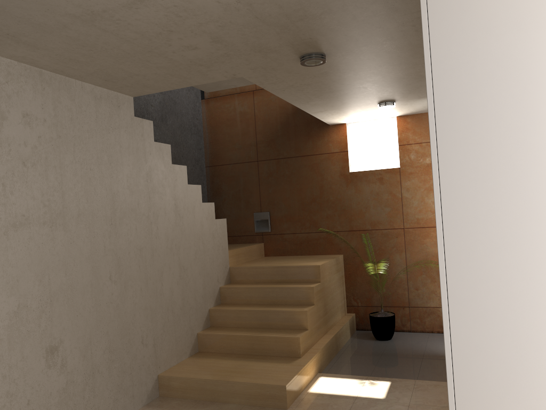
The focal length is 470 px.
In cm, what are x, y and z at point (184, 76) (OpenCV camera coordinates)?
(-64, -93, 343)

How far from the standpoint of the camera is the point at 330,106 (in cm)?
476

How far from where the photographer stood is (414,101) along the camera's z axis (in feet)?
15.7

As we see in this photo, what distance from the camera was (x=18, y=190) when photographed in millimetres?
2843

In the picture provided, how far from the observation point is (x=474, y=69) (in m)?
1.56

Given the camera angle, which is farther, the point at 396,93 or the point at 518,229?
the point at 396,93

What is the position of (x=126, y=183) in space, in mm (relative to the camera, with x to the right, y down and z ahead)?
(-1166, -171, 3753)

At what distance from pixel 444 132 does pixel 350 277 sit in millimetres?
4348

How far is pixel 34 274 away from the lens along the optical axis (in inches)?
115

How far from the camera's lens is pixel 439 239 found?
160 cm

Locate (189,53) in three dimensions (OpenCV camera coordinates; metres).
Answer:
(-0.52, -0.94, 2.95)

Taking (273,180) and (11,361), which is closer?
(11,361)

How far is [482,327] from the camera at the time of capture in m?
1.56

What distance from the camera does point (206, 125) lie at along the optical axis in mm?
6505

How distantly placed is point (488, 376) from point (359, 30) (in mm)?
1994

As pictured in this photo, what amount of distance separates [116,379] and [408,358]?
2.72m

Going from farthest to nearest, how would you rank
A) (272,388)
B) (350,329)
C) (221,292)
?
(350,329) > (221,292) > (272,388)

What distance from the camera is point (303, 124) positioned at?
5981mm

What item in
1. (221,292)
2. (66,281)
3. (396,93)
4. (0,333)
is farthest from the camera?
(221,292)

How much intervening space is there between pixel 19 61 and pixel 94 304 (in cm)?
167

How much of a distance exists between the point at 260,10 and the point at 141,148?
1951mm

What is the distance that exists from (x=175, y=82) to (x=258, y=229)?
9.79 feet
